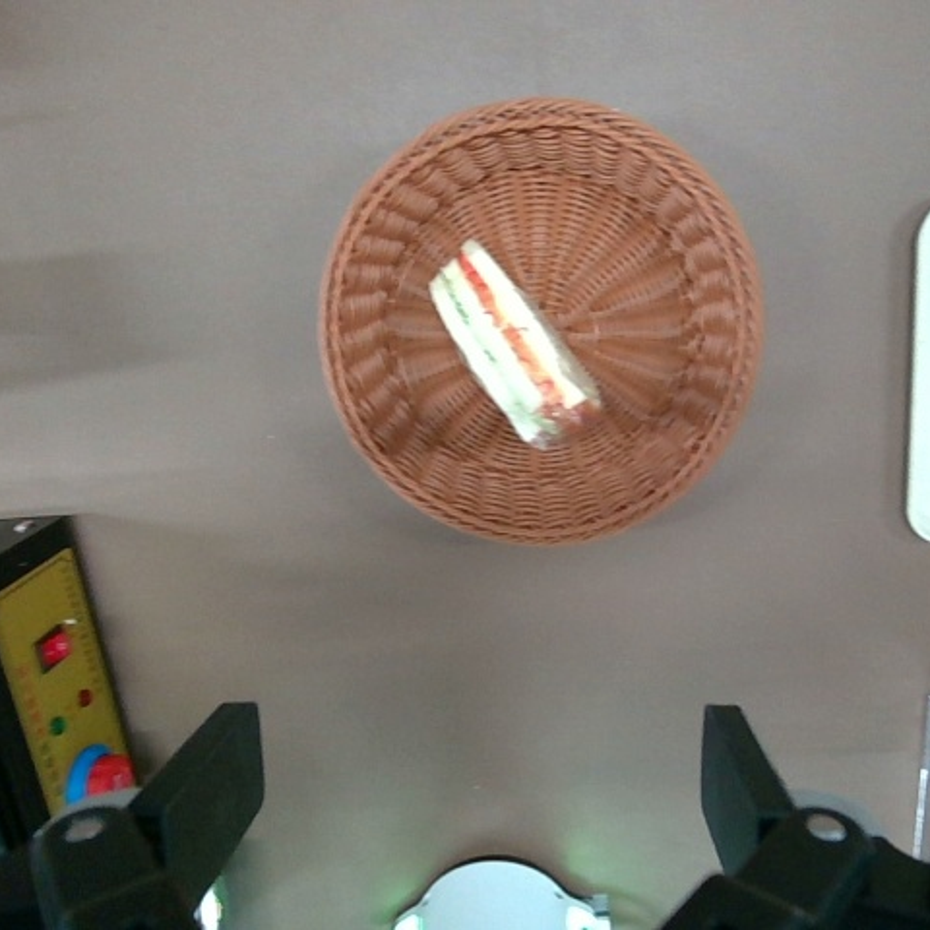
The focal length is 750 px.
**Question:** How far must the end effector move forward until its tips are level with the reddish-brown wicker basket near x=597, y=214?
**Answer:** 38.4 cm ahead.

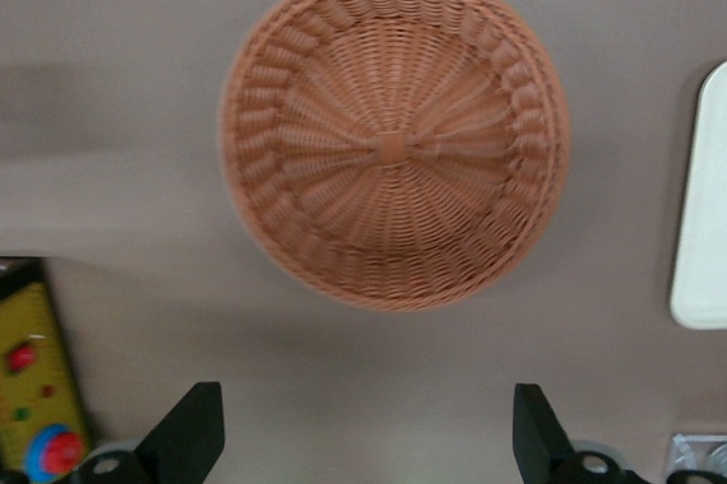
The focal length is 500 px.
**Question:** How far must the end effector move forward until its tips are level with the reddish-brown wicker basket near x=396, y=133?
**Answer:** 30.3 cm ahead.

